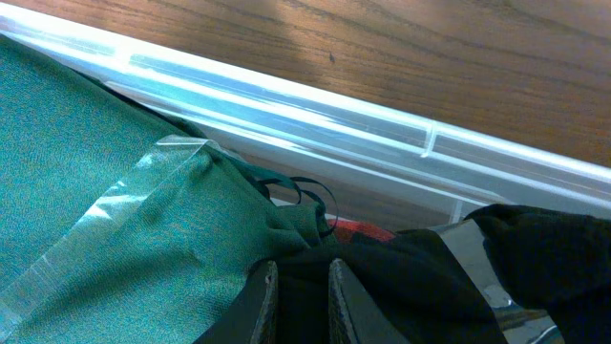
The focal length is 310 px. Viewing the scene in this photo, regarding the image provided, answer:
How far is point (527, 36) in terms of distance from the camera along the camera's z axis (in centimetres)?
20.0

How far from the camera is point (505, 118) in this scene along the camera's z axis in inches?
7.87

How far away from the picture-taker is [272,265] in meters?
0.09

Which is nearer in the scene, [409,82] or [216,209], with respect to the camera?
[216,209]

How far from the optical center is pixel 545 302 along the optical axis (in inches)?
3.46

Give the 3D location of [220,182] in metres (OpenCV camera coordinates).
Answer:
(-0.030, 0.004, 0.113)

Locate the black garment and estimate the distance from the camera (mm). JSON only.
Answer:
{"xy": [402, 278], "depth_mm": 91}

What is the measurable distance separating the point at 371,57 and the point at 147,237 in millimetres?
173

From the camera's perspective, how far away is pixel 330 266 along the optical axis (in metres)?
0.09

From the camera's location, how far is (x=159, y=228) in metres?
0.11

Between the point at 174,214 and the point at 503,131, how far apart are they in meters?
0.20

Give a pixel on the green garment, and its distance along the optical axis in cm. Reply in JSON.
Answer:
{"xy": [96, 172], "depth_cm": 11.4}

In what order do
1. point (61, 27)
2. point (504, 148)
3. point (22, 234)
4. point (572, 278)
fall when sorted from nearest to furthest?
point (572, 278) → point (22, 234) → point (504, 148) → point (61, 27)

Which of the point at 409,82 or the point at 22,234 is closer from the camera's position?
the point at 22,234

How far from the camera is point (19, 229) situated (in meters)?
0.11

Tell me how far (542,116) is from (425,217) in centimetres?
10.0

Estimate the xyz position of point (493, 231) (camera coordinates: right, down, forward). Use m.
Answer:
(0.061, 0.020, 0.099)

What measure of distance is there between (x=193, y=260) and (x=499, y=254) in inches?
3.94

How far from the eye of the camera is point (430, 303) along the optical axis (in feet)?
0.29
